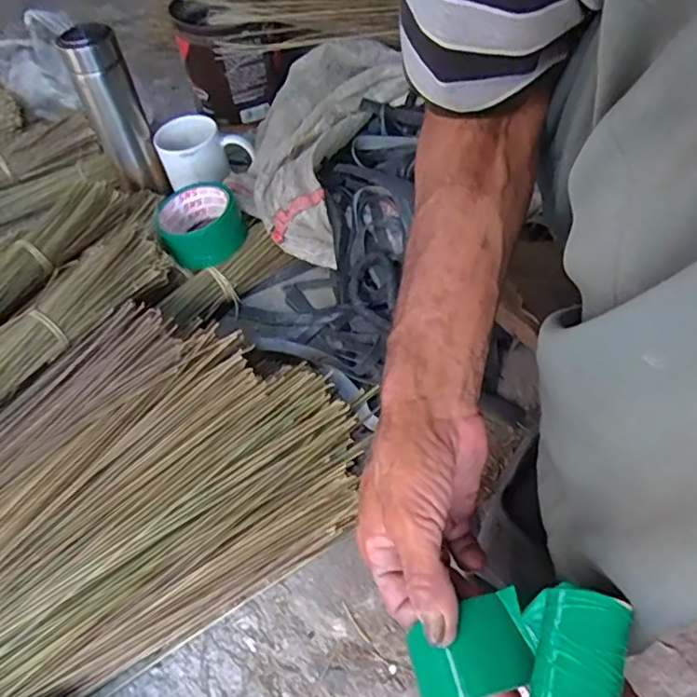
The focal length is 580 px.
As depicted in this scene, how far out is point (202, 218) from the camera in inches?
27.37

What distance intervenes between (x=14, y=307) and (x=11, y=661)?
36.7 centimetres

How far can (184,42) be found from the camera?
32.30 inches

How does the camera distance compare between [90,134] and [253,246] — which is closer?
[253,246]

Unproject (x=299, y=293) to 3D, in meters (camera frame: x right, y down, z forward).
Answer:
(-0.056, -0.063, 0.663)

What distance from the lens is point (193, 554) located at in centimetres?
45.9

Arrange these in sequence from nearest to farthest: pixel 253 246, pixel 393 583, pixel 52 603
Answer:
pixel 393 583, pixel 52 603, pixel 253 246

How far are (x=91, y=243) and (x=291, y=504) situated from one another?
419 mm

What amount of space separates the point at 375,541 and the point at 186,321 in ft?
1.180

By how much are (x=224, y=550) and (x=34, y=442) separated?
18.6 centimetres

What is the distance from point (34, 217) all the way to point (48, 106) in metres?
0.200

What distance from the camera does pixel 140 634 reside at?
17.29 inches

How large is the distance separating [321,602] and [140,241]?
0.389 m

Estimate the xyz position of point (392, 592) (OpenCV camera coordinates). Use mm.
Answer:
(26, 142, 340)

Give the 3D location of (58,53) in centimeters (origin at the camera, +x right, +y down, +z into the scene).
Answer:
(-45.1, -45.8, 90.6)

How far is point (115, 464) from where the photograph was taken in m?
0.483

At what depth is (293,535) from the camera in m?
0.472

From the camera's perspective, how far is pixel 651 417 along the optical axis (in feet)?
0.681

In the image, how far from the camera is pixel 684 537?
0.729 feet

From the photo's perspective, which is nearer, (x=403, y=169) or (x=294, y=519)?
(x=294, y=519)

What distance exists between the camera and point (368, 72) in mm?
789

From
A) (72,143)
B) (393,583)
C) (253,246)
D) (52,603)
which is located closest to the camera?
(393,583)

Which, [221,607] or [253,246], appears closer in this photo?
[221,607]
